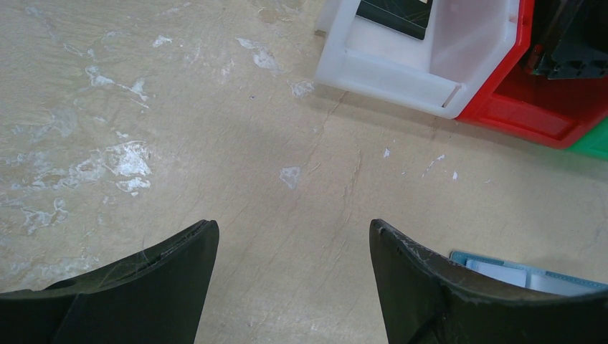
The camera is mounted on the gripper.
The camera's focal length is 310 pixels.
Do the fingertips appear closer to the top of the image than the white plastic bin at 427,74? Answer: No.
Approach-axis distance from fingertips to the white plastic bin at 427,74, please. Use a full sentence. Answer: Counting only the direction the gripper points, the white plastic bin at 427,74 is ahead of the jaw tips by 0.117 m.
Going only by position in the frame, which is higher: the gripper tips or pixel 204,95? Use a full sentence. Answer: In the frame, pixel 204,95 appears higher than the gripper tips.
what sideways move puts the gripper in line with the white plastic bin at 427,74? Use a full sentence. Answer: Seen from the wrist camera, the white plastic bin at 427,74 is offset from the fingertips by 0.092 m right.
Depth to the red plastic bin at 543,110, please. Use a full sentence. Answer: Along the camera's viewing axis, the red plastic bin at 543,110 is 0.241 m out.
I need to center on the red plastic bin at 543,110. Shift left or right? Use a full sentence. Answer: The side of the gripper that the red plastic bin at 543,110 is on is the right.
